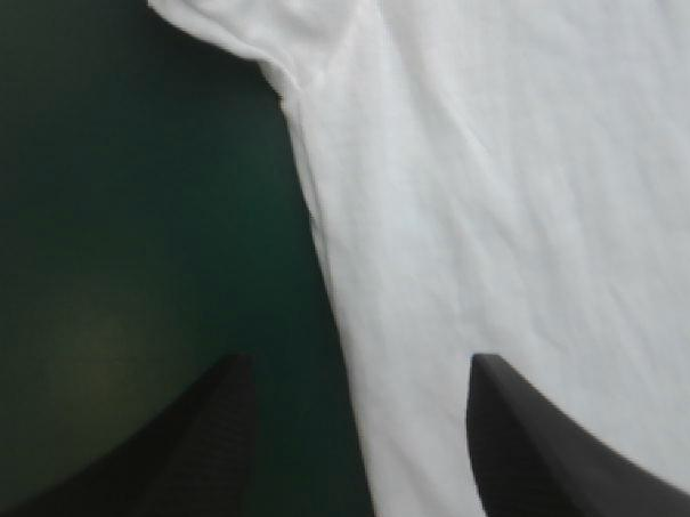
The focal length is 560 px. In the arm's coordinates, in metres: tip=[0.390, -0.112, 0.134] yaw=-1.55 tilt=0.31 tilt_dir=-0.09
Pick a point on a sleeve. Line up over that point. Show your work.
Sleeve: pixel (292, 37)
Where the gripper would land: (359, 337)
Error right in the image ~ -0.017 m
Error up in the image ~ 0.093 m
Image right, in the arm's axes = (cos(yaw), sin(yaw)) = (cos(-1.55), sin(-1.55)) = (0.021, -1.000)
Image up, in the arm's axes = (-sin(yaw), cos(yaw)) = (1.000, 0.021)
Move = error right * image right + error up * image up = -0.017 * (0.021, -1.000) + 0.093 * (1.000, 0.021) = (0.093, 0.019) m
New position = tip + move = (0.390, -0.112) + (0.093, 0.019) = (0.483, -0.093) m
Length of the move = sqrt(0.093**2 + 0.019**2) = 0.095 m
Already lined up (within 0.02 m)? 0.095 >= 0.02, so no
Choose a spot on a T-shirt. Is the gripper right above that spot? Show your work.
T-shirt: pixel (513, 164)
Where the gripper would land: (359, 337)
Error right in the image ~ 0.050 m
Error up in the image ~ 0.053 m
Image right, in the arm's axes = (cos(yaw), sin(yaw)) = (cos(-1.55), sin(-1.55)) = (0.021, -1.000)
Image up, in the arm's axes = (-sin(yaw), cos(yaw)) = (1.000, 0.021)
Move = error right * image right + error up * image up = 0.050 * (0.021, -1.000) + 0.053 * (1.000, 0.021) = (0.054, -0.049) m
New position = tip + move = (0.390, -0.112) + (0.054, -0.049) = (0.444, -0.161) m
Length of the move = sqrt(0.054**2 + (-0.049)**2) = 0.073 m
Lined up (within 0.02 m)? 0.073 >= 0.02, so no
